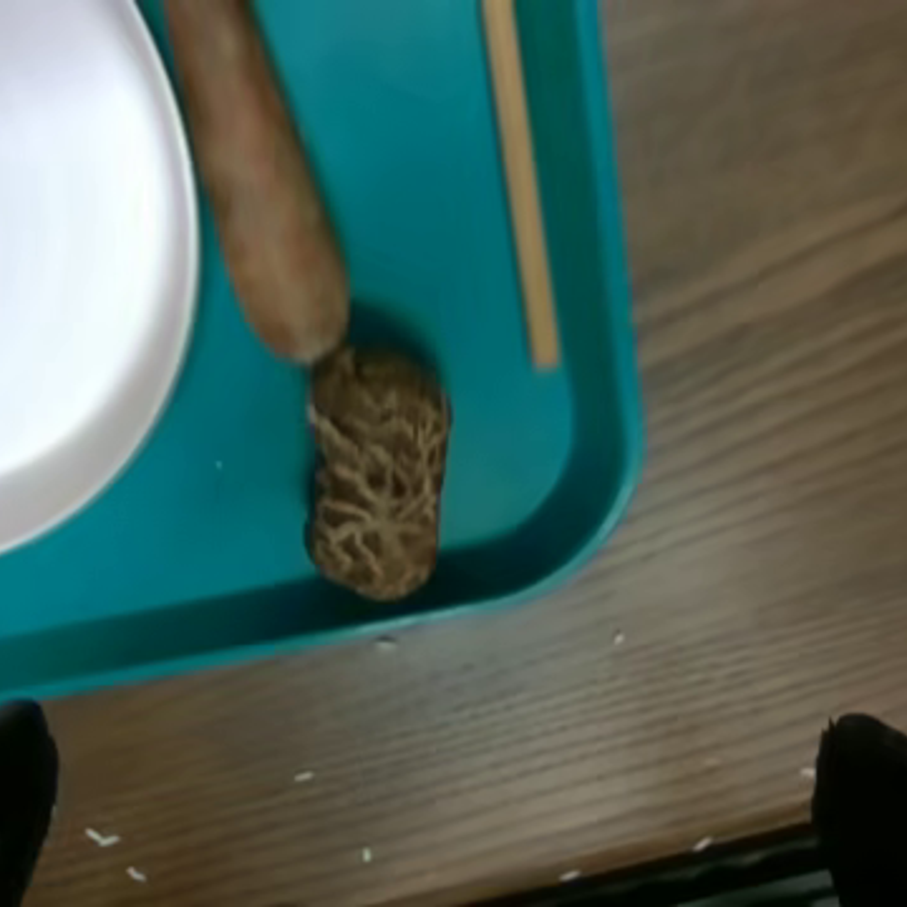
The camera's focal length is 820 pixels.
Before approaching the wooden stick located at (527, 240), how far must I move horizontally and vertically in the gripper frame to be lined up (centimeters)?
2.3 right, 3.1 up
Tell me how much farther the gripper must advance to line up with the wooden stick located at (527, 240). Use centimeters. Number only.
13.5
